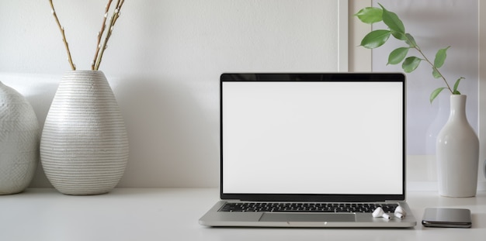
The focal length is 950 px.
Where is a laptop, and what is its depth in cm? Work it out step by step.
Position in the image: (310, 150)
Edge pixels: (220, 158), (404, 142)
Size in pixels = √((404 - 220)² + (158 - 142)²) = 185 px
Real size ≈ 29.9 cm
Depth = focal length · real size / size in pixels = 950 · 29.9 / 185 = 153.5 cm
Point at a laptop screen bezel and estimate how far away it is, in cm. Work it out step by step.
Position in the image: (313, 79)
Edge pixels: (220, 133), (404, 132)
Size in pixels = √((404 - 220)² + (133 - 132)²) = 184 px
Real size ≈ 30.0 cm
Depth = focal length · real size / size in pixels = 950 · 30.0 / 184 = 154.9 cm
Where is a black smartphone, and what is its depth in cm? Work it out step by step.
Position in the image: (447, 218)
Edge pixels: (422, 218), (471, 218)
Size in pixels = 471 - 422 = 49 px
Real size ≈ 7.1 cm
Depth = focal length · real size / size in pixels = 950 · 7.1 / 49 = 137.7 cm
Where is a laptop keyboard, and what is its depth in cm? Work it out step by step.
Position in the image: (306, 207)
Edge pixels: (222, 207), (396, 207)
Size in pixels = 396 - 222 = 174 px
Real size ≈ 27.0 cm
Depth = focal length · real size / size in pixels = 950 · 27.0 / 174 = 147.4 cm
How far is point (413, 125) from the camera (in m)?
1.746
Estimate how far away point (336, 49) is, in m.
1.760
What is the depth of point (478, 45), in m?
1.740
